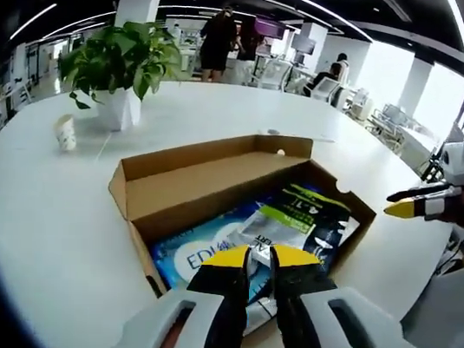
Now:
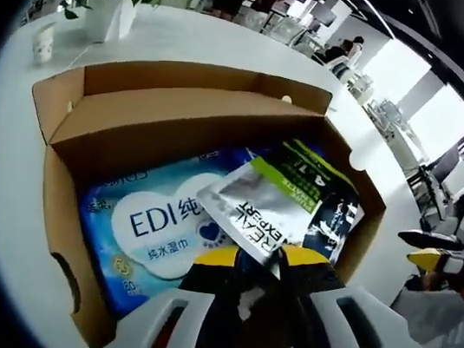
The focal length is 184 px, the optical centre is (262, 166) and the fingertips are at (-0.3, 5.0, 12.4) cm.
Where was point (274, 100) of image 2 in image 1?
[271, 156]
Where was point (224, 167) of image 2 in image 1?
[242, 216]
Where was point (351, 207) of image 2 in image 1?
[342, 222]
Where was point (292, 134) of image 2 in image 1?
[288, 180]
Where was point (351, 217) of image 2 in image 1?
[342, 229]
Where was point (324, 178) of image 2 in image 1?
[317, 207]
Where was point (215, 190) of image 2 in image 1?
[239, 231]
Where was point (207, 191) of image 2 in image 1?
[234, 233]
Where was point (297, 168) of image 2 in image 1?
[295, 205]
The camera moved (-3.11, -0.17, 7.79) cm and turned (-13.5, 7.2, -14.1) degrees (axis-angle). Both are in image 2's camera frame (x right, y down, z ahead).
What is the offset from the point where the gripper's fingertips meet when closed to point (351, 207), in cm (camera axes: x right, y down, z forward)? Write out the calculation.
Match in image 1: (342, 222)
Lens distortion: noticeable, but triangulation still works here
Without the rotation = (342, 222) rotated by (13.5, -7.2, 14.1) degrees = (303, 189)
Disparity in x = 303 - 351 = -48 px
Pixels from centre = 303 - 262 = 41 px
Depth = (focal length × move right - pixels from centre × move ahead) / disparity = (184 × (-3.11) - 41 × 7.79) / (-48) = (-572.24 - 319.39) / (-48) = -891.63 / (-48) = 18.6 cm
Right of the camera ≈ 10.0 cm
Down from the camera ≈ 4.7 cm
Offset = (right, down, depth) - fingertips = (10.0, 4.7, 18.6) - (-0.3, 5.0, 12.4) = (10.3, -0.3, 6.2) cm
Would the fingertips close on that exact spot? no
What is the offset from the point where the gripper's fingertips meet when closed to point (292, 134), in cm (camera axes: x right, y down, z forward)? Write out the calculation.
Match in image 1: (288, 180)
Lens distortion: small
Without the rotation = (288, 180) rotated by (13.5, -7.2, 14.1) degrees = (266, 140)
Disparity in x = 266 - 292 = -26 px
Pixels from centre = 266 - 262 = 4 px
Depth = (focal length × move right - pixels from centre × move ahead) / disparity = (184 × (-3.11) - 4 × 7.79) / (-26) = (-572.24 - 31.16) / (-26) = -603.4 / (-26) = 23.2 cm
Right of the camera ≈ 3.9 cm
Down from the camera ≈ -4.2 cm
Offset = (right, down, depth) - fingertips = (3.9, -4.2, 23.2) - (-0.3, 5.0, 12.4) = (4.2, -9.2, 10.8) cm
Would the fingertips close on that exact spot? no
